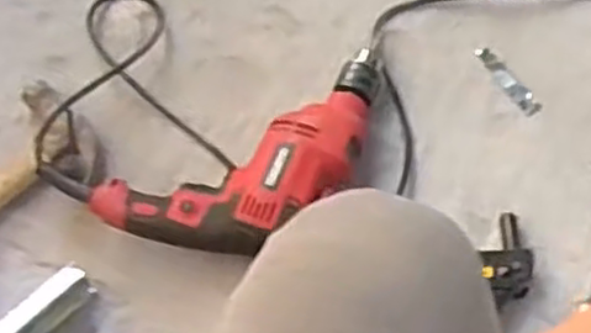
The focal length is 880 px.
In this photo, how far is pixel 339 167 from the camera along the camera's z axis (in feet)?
2.601

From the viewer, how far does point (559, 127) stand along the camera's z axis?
0.841 m

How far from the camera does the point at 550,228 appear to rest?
0.803 m

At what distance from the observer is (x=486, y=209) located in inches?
32.01

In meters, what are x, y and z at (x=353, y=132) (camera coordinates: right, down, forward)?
(0.053, -0.031, 0.801)

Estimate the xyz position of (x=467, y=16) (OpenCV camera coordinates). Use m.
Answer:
(0.177, -0.154, 0.899)

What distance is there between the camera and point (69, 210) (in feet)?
2.762

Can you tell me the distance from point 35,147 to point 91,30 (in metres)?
0.144

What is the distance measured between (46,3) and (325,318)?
2.218 ft

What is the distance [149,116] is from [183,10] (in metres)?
0.125

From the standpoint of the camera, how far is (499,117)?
0.852 m

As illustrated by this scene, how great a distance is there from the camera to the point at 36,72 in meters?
0.900

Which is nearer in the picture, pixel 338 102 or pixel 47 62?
pixel 338 102

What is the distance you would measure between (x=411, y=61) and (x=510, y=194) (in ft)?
0.551

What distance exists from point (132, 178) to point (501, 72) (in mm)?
375

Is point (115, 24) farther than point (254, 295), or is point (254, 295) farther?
point (115, 24)

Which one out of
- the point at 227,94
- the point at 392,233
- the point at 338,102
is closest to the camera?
the point at 392,233

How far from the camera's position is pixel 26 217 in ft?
2.749

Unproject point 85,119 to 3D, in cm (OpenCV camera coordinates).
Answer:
(-19.9, -4.5, 85.6)

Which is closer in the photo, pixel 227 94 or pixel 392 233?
pixel 392 233

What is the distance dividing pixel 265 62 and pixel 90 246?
9.81 inches

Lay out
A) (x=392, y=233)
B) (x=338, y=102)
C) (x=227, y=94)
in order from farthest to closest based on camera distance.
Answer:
(x=227, y=94) > (x=338, y=102) > (x=392, y=233)

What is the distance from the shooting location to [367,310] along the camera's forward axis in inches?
14.16
